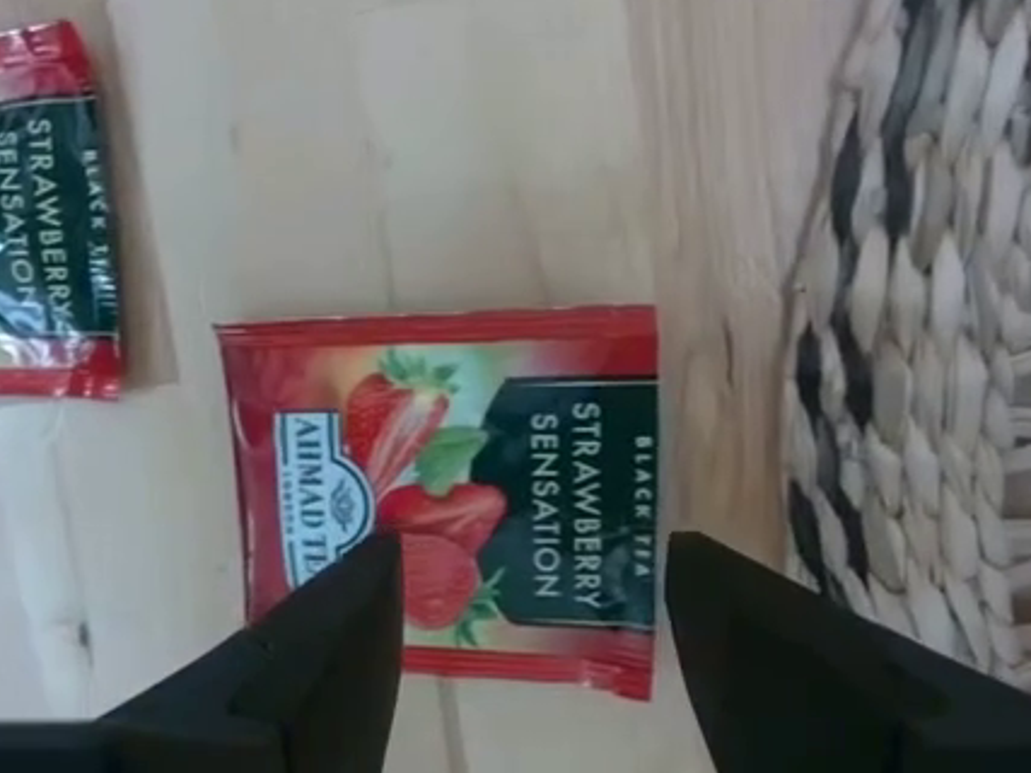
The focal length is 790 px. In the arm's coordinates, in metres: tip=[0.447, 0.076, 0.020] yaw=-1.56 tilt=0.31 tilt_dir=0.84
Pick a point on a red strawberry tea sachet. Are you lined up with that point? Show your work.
Red strawberry tea sachet: pixel (450, 431)
Where the gripper would land: (554, 513)
Error right in the image ≈ -0.018 m
Error up in the image ≈ 0.013 m
Image right, in the arm's axes = (cos(yaw), sin(yaw)) = (cos(-1.56), sin(-1.56)) = (0.011, -1.000)
Image up, in the arm's axes = (-sin(yaw), cos(yaw)) = (1.000, 0.011)
Move = error right × image right + error up × image up = -0.018 × (0.011, -1.000) + 0.013 × (1.000, 0.011) = (0.013, 0.018) m
Goal = tip + move = (0.447, 0.076) + (0.013, 0.018) = (0.460, 0.094) m
Distance to move = √(0.013² + 0.018²) = 0.022 m
Lined up (within 0.02 m)? 0.022 ≥ 0.02, so no
